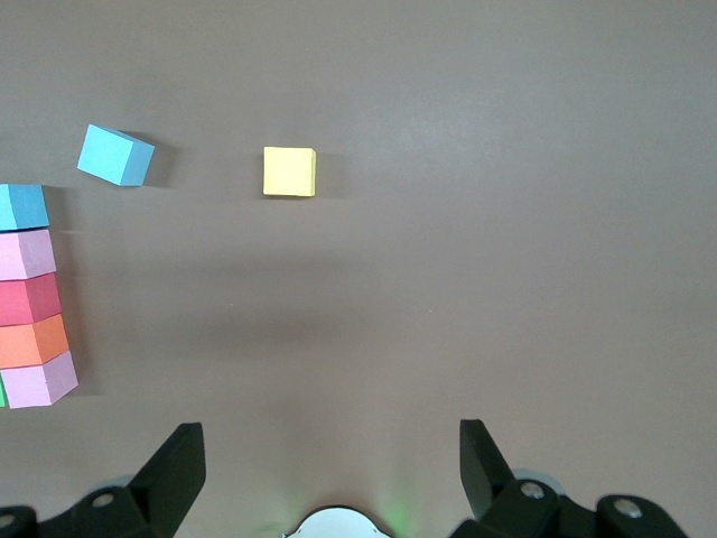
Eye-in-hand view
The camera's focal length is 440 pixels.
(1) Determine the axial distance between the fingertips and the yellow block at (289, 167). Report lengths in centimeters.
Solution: 41.3 cm
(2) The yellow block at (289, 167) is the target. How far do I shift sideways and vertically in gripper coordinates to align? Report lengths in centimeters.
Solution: left by 7.7 cm and up by 14.6 cm
